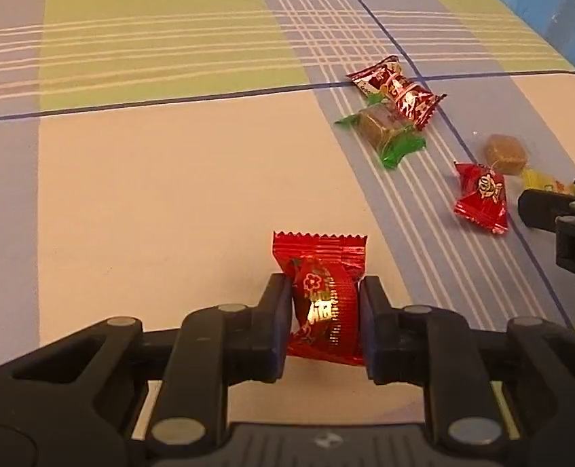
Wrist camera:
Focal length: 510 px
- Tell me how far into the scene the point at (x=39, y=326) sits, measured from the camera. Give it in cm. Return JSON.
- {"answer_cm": 17.0}
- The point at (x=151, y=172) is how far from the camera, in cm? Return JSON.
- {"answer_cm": 21.9}
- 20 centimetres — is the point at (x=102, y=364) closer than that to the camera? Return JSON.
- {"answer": true}
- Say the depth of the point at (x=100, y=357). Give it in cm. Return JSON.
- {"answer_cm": 8.5}
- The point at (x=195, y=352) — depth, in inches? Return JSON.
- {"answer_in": 3.4}
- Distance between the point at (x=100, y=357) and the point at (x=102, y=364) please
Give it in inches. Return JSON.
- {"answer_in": 0.1}
